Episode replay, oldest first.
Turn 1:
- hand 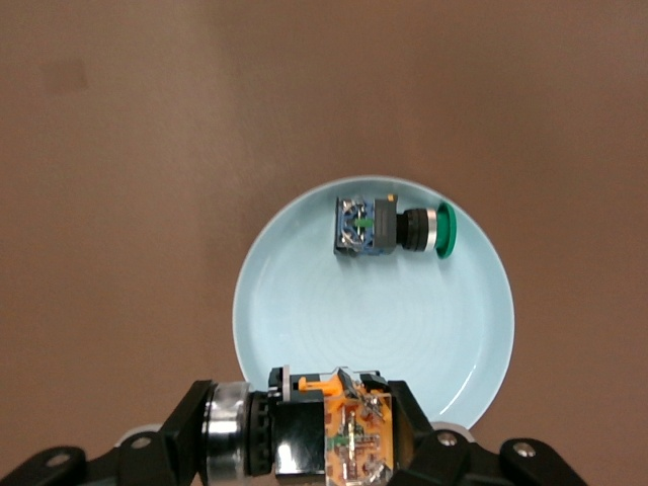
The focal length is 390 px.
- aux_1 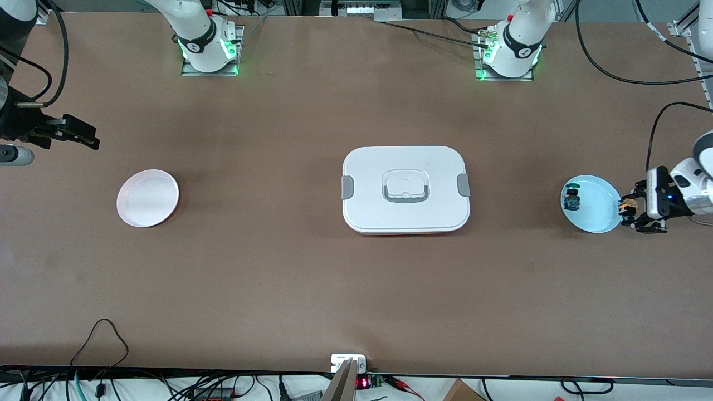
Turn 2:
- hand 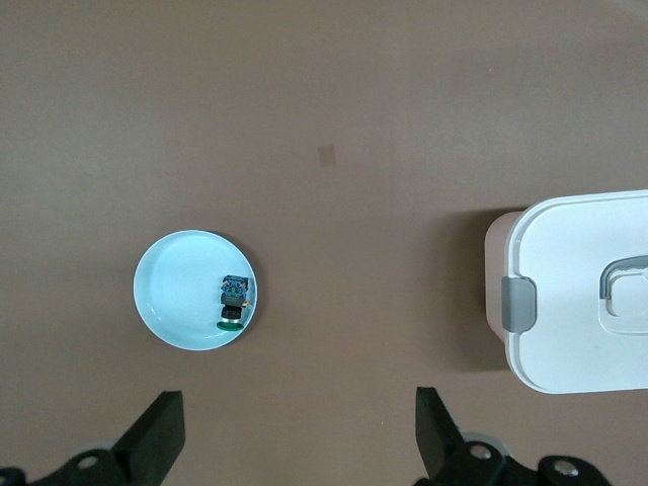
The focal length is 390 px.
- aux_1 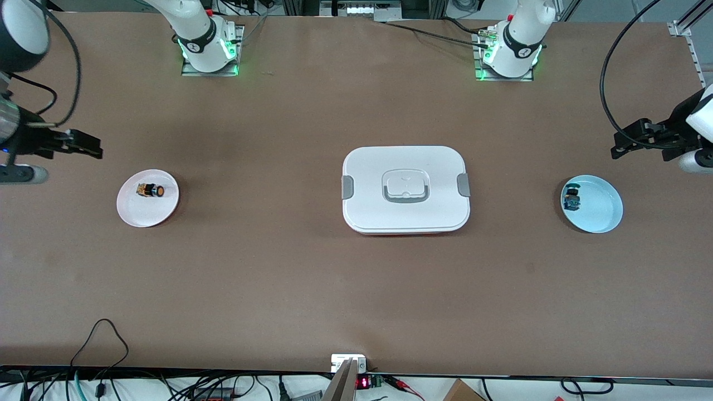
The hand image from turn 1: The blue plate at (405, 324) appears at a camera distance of 0.27 m.
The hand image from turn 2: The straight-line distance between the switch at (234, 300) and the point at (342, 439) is 0.29 m.
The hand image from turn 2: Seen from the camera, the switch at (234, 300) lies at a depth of 0.58 m.
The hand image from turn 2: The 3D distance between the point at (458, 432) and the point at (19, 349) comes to 0.73 m.
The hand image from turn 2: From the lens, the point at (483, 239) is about 0.60 m away.
